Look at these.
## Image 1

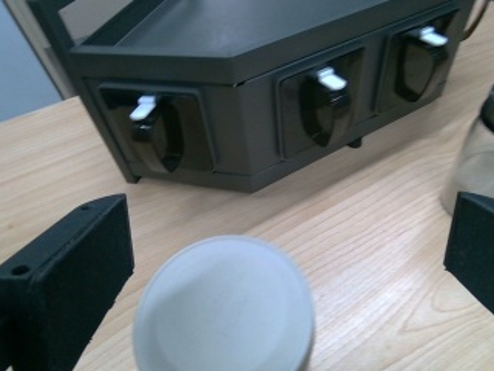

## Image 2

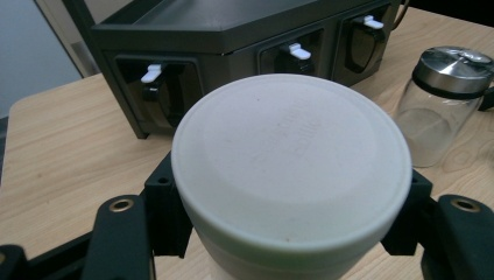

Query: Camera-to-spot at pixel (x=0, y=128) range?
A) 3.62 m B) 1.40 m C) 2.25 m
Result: B)
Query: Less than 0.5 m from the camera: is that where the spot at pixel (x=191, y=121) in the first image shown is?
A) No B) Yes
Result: B)
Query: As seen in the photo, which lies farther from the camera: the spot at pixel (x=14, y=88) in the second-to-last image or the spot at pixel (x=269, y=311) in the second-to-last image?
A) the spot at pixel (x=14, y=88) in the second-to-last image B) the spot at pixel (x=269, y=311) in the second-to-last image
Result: A)
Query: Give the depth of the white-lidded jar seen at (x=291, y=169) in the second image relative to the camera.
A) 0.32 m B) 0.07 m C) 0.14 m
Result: B)
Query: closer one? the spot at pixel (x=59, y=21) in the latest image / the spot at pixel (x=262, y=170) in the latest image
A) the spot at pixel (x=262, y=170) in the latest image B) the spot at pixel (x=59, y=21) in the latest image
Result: A)
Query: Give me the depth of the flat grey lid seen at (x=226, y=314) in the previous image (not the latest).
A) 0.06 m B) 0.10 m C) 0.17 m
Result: B)
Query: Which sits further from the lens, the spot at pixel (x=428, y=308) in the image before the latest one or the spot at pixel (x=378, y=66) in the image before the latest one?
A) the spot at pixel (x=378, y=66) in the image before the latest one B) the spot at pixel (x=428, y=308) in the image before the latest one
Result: A)
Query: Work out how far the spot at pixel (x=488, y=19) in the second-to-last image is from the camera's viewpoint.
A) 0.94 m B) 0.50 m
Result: B)
